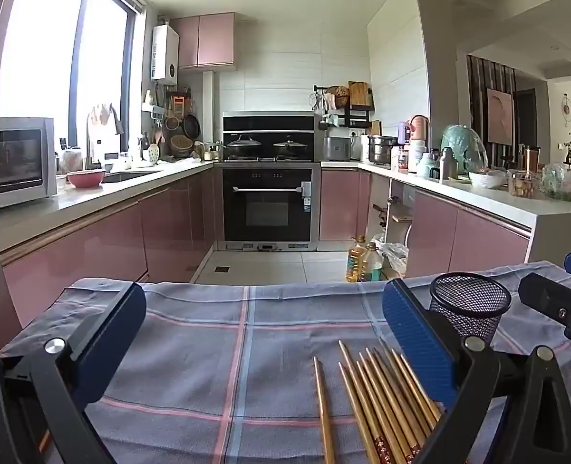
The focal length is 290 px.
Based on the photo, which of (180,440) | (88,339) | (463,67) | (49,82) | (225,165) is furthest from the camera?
(463,67)

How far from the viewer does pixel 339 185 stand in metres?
2.41

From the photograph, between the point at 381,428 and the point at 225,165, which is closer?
the point at 381,428

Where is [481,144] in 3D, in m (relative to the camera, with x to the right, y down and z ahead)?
(1.233, -0.495, 1.459)

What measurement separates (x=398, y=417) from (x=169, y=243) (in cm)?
141.1

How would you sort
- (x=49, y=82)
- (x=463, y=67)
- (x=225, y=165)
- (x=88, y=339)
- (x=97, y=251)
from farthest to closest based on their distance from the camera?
1. (x=463, y=67)
2. (x=225, y=165)
3. (x=49, y=82)
4. (x=97, y=251)
5. (x=88, y=339)

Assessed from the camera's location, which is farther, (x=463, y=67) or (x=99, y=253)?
(x=463, y=67)

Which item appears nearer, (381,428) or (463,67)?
(381,428)

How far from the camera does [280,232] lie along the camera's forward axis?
8.339 ft

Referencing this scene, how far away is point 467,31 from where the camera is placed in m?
2.12

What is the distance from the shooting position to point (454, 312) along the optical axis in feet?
0.70

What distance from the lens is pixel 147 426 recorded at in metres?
0.19

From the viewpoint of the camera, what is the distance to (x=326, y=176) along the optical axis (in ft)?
7.83

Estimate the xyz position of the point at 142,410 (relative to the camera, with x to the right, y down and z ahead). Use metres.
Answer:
(-0.121, 0.164, 0.201)

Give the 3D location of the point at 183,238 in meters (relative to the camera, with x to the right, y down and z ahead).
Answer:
(-0.604, 0.048, 1.667)

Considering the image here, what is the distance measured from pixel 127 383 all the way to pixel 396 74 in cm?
256.3

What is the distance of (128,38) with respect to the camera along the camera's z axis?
1.77 m

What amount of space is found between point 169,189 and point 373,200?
1.45 metres

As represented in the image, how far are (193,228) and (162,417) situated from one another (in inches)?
69.77

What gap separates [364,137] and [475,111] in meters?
1.80

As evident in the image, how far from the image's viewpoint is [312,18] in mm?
2355

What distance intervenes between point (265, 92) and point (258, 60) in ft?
1.19

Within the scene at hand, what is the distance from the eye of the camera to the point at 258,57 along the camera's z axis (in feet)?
8.43
